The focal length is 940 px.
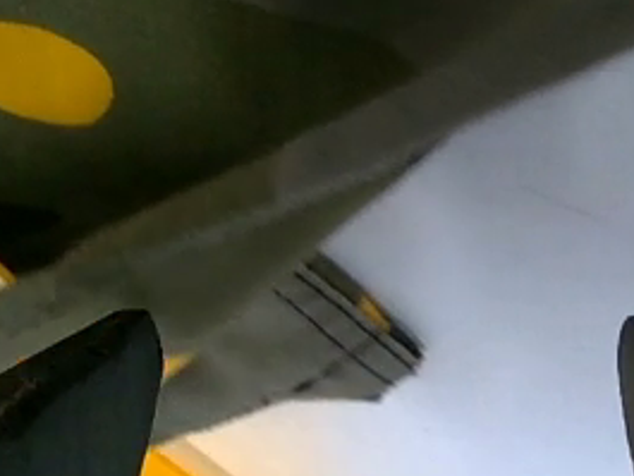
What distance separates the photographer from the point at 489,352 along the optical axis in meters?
0.214

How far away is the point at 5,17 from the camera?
150 millimetres

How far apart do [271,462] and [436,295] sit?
13.2 cm

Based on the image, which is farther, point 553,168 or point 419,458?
point 419,458

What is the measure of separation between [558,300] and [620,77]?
6.5cm

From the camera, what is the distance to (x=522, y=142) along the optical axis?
6.01 inches

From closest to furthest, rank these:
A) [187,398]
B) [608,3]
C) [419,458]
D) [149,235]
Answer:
[608,3]
[149,235]
[187,398]
[419,458]

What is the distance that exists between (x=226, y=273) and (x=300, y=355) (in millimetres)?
51

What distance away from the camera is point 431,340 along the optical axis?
0.216 metres

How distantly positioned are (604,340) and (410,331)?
4.4cm

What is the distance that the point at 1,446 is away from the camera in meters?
0.101

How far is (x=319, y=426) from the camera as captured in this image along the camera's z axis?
27.5cm

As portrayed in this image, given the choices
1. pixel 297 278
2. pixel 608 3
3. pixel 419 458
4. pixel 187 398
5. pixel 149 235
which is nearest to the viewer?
pixel 608 3

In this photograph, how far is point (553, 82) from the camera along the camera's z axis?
0.138 metres

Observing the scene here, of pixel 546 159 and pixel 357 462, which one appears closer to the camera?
pixel 546 159

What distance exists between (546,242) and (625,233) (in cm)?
1.5

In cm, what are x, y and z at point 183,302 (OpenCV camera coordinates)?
(-2.3, 1.1, 16.5)

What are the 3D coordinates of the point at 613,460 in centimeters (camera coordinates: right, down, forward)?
(8.1, 6.1, 25.0)

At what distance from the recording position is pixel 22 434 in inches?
4.16

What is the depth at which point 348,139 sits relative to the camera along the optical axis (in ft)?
0.491

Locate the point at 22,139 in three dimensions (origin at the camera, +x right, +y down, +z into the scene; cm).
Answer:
(-5.1, -1.7, 17.2)

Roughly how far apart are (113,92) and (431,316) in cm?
8.7
